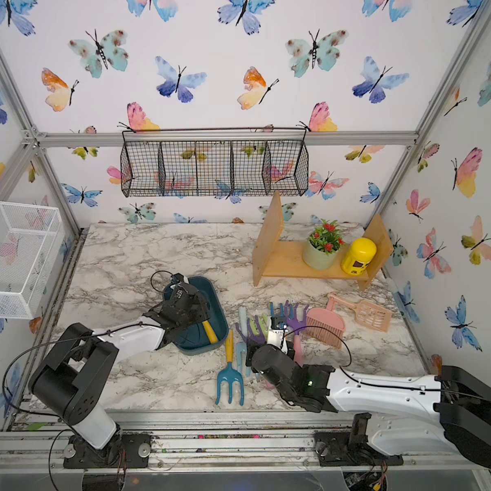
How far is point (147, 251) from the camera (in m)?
1.166
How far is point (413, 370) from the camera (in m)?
0.883
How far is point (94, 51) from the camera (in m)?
0.794
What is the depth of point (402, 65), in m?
0.819
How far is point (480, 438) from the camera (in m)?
0.412
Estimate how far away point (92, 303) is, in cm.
102.0
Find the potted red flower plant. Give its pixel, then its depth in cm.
(323, 244), 92.1 cm
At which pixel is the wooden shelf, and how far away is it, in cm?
(273, 257), 104.7 cm
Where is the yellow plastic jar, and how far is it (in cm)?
(363, 251), 92.3 cm
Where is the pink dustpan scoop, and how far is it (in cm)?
(379, 318), 98.2 cm
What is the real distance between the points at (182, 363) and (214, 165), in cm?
62.4
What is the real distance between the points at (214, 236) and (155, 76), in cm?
57.8
